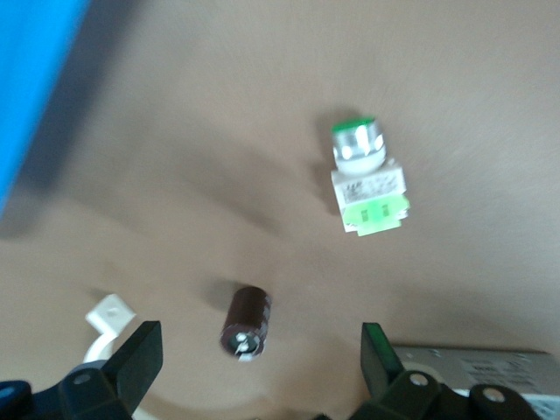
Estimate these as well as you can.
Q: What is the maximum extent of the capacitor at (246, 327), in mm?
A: 50 mm.
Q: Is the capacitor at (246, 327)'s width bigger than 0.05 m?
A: Nope.
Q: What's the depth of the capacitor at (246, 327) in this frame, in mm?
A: 214 mm.
